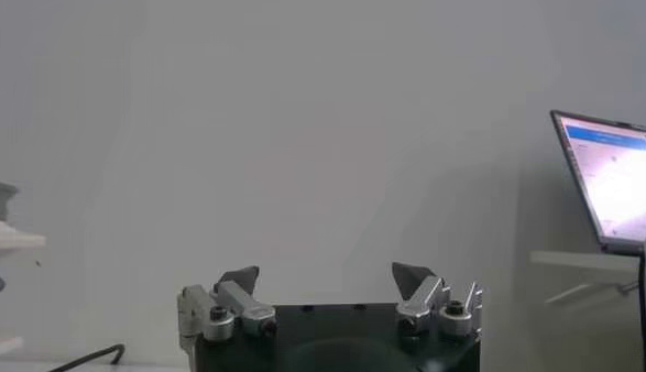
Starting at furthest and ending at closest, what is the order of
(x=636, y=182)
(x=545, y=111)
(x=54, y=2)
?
(x=545, y=111) > (x=636, y=182) > (x=54, y=2)

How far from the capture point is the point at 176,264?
20.60 inches

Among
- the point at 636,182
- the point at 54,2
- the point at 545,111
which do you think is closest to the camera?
the point at 54,2

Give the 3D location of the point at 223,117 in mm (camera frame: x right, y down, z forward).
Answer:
(-151, -105, 553)

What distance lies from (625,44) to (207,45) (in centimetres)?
79.0

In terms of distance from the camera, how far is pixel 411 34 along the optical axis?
62.7 cm

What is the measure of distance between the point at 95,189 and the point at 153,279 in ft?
0.50

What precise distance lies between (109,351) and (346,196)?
1.328ft

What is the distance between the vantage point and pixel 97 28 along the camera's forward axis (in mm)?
525

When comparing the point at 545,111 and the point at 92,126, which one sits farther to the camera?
the point at 545,111

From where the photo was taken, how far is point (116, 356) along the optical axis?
0.49m

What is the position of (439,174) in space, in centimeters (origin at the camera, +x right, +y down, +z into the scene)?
(19.7, -1.9, 61.7)

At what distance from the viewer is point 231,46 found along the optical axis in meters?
0.56

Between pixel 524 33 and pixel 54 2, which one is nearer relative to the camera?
pixel 54 2

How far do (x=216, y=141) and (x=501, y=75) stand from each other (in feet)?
1.68

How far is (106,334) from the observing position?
19.66 inches

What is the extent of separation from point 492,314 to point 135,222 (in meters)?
0.59

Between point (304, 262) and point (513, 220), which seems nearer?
point (304, 262)

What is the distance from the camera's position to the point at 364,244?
581 mm

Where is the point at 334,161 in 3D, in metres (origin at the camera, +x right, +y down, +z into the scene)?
(0.017, -0.039, 0.582)

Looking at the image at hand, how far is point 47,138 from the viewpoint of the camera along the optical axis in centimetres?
50.3

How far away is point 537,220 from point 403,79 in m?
0.35

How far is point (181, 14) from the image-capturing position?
55.1 centimetres
